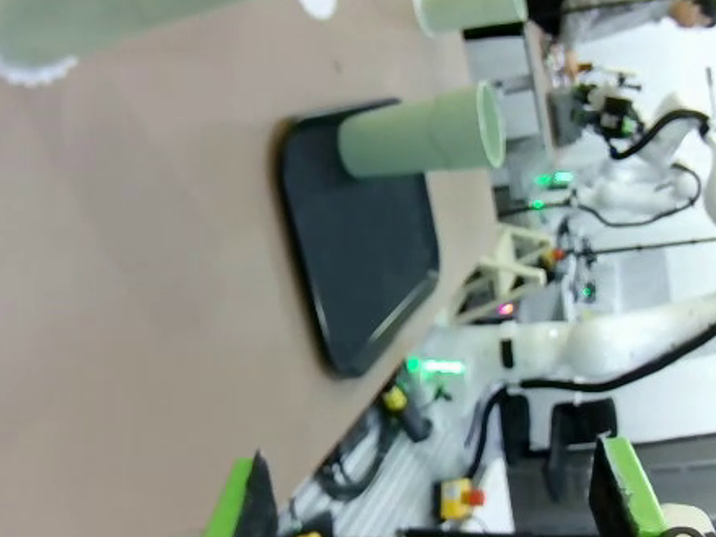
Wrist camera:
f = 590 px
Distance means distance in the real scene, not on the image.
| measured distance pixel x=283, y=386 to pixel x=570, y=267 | 244 cm |
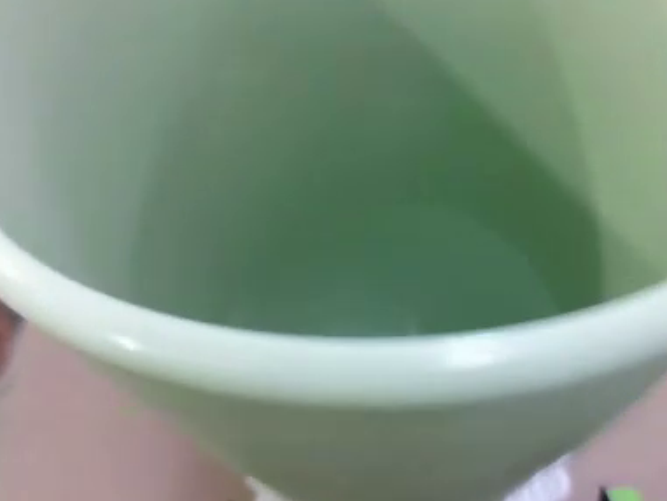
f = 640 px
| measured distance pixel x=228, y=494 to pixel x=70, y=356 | 8 cm |
